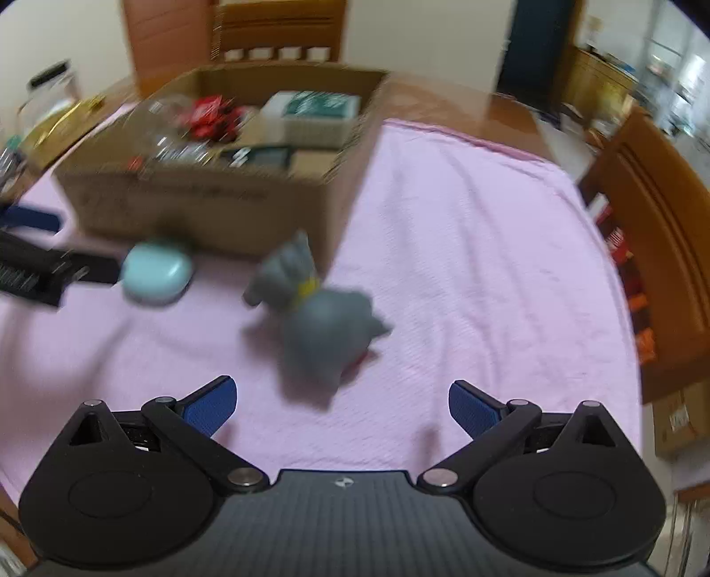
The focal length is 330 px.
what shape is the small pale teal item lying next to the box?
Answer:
It's rounded, roughly like a disc.
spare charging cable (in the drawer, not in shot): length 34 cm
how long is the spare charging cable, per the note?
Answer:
The spare charging cable is 34 cm long.
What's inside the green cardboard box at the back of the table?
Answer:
The box is brown, not green; it holds assorted small items.
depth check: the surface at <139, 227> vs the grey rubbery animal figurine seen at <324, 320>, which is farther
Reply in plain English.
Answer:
Seen from the camera, of the surface at <139, 227> and the grey rubbery animal figurine seen at <324, 320> the further one is the surface at <139, 227>.
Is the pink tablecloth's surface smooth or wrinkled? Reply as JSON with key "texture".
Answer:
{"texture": "wrinkled"}
